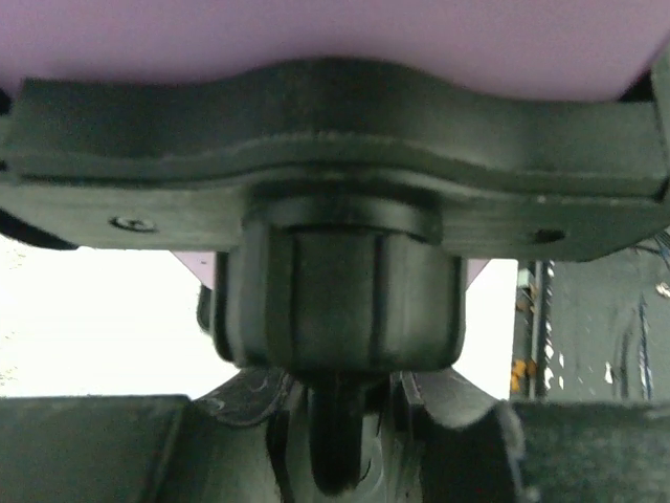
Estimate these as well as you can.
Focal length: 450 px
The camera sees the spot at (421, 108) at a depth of 0.048m.
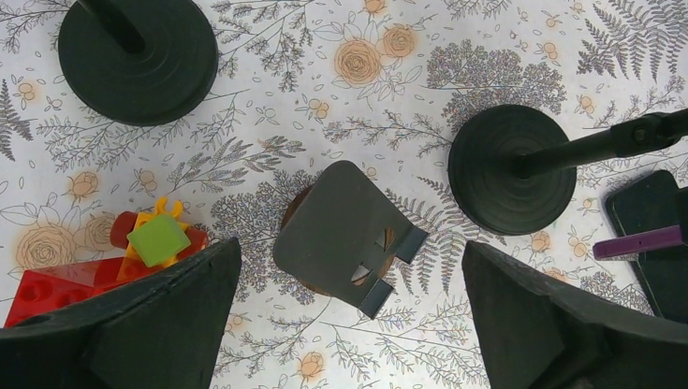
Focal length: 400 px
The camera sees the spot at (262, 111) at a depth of 0.327m.
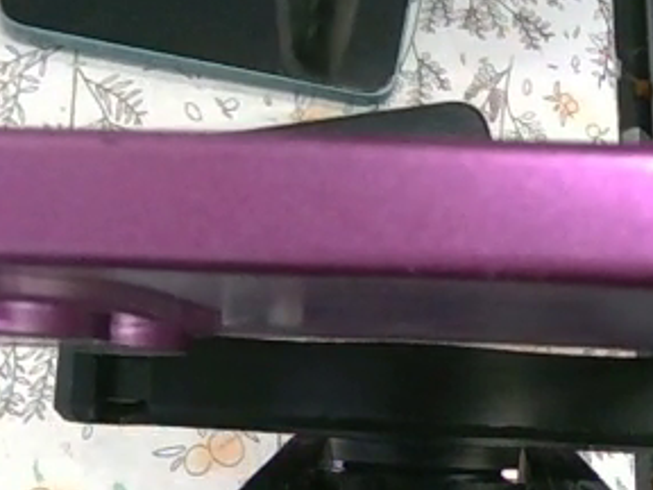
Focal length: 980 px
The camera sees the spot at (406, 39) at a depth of 0.389m.
